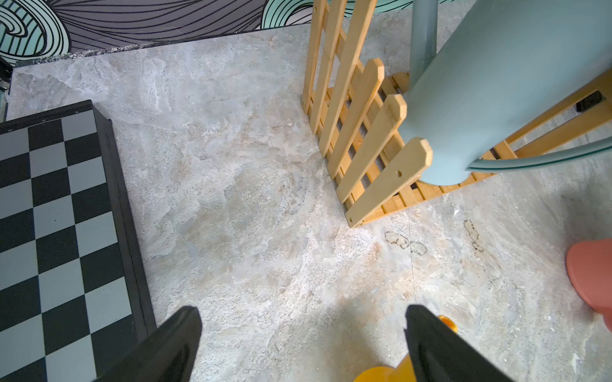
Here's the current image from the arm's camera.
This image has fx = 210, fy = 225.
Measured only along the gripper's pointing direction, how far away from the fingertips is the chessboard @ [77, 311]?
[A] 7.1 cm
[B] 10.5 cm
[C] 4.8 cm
A
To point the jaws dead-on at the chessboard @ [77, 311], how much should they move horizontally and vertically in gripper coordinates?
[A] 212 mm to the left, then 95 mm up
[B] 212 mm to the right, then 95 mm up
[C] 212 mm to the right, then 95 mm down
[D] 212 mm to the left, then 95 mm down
D
